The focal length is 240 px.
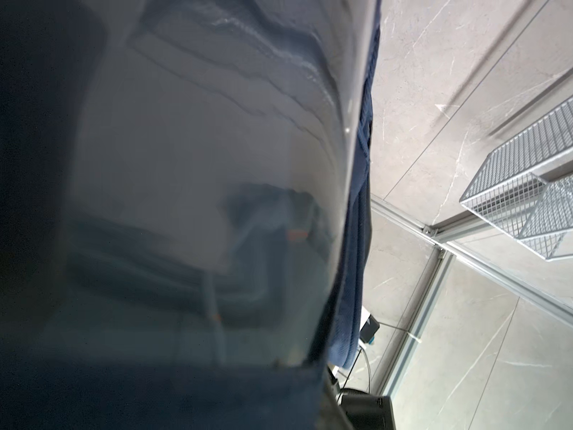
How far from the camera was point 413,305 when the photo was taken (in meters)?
0.760

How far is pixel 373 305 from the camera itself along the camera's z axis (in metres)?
0.770

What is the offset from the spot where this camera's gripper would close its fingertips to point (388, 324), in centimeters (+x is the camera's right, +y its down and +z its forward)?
(31.5, 26.6, 65.8)

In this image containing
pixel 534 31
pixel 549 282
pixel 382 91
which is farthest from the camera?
pixel 549 282

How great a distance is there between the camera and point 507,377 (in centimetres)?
67.9

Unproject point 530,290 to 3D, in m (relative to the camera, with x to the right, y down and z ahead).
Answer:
(0.702, 0.201, 0.705)

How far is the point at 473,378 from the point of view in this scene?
685 mm

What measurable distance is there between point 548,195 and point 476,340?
1.798 ft

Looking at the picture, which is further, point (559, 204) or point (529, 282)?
point (529, 282)

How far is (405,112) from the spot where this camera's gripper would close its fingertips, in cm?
47.1

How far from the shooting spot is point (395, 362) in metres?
0.716

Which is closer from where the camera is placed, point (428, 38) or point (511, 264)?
point (428, 38)

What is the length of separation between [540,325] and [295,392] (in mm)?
986

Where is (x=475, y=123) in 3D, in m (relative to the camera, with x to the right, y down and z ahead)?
(0.298, -0.135, 0.378)

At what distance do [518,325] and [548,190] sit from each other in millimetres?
568

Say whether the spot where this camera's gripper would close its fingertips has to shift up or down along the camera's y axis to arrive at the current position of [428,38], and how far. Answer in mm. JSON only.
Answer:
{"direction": "up", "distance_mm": 269}

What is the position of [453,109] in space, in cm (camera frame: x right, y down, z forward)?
(26.6, -15.7, 38.0)

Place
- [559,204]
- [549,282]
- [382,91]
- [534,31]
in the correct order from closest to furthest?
[534,31] → [559,204] → [382,91] → [549,282]

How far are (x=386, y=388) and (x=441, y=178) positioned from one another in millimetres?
565

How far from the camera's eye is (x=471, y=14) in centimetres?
26.9

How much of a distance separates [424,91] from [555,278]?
0.604 m

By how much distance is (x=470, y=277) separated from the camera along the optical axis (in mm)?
744

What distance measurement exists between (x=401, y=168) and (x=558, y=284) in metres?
0.496

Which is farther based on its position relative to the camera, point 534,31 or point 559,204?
point 559,204

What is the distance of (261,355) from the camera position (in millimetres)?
145

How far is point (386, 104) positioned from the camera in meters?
0.453
